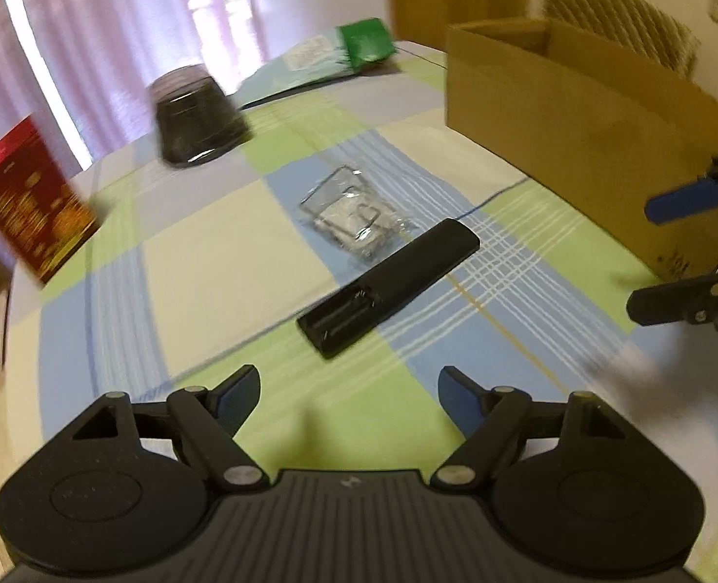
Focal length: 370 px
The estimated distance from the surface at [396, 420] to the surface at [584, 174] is 26.2 cm.
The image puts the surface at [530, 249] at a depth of 27.6 cm.
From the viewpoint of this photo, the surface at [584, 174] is 26.7 cm away.
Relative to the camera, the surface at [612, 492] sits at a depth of 4.7 cm.
